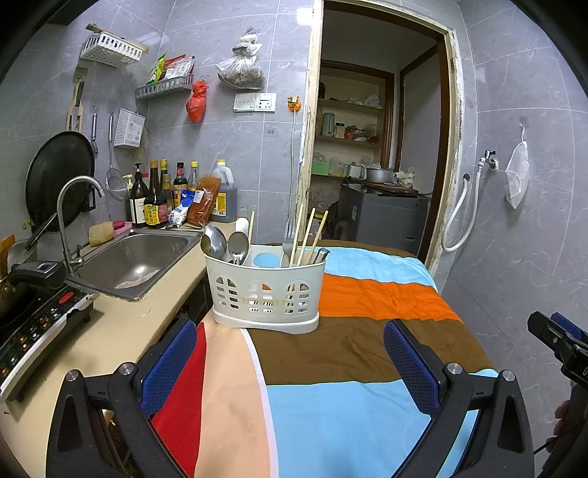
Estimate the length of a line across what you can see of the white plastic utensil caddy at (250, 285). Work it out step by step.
Physical size ≈ 17.7 cm
Opposite edges: (209, 281), (320, 293)
Apparent size = √((320 - 209)² + (293 - 281)²) = 112 px
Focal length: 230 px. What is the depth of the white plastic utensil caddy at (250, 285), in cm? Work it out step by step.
Distance from the camera = focal length × physical size / apparent size = 230 × 17.7 / 112 = 36.3 cm
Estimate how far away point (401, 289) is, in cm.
51.6
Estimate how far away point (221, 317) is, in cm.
36.6
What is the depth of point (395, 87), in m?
1.591
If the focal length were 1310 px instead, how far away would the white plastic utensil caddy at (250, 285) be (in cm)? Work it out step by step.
Distance from the camera = focal length × physical size / apparent size = 1310 × 17.7 / 112 = 207.0 cm
